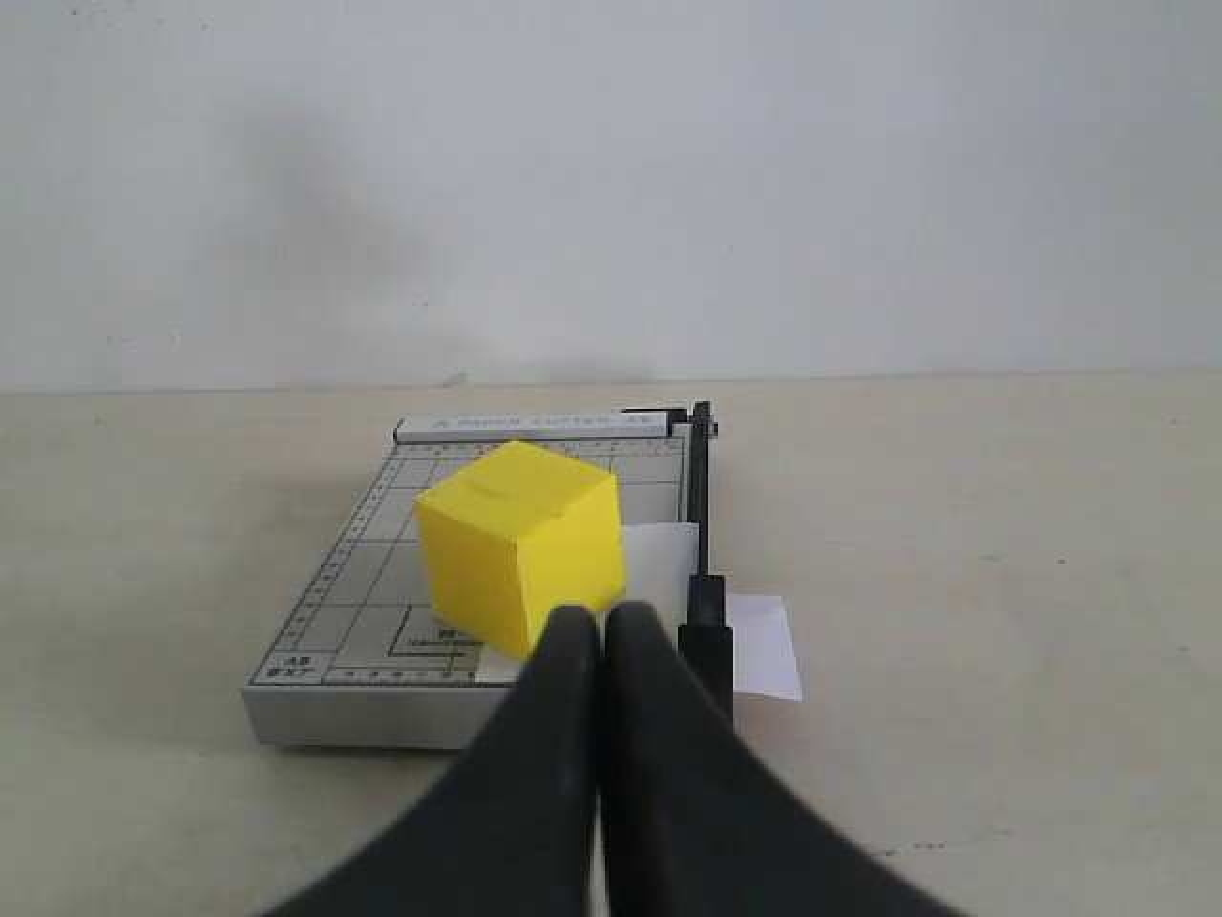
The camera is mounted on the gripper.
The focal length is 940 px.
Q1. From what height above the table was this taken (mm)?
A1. 299 mm.

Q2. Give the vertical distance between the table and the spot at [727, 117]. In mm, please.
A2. 185 mm.

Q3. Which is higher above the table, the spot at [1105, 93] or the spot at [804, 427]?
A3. The spot at [1105, 93].

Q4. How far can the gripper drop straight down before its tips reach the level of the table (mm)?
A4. 214 mm.

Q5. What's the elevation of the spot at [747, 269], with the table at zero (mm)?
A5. 82 mm.

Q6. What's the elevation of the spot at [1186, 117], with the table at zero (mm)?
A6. 168 mm.

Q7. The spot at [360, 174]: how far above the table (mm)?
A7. 162 mm.

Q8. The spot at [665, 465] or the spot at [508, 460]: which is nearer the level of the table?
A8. The spot at [665, 465].

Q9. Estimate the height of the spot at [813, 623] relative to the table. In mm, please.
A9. 0 mm.

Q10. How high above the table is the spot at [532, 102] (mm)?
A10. 202 mm.

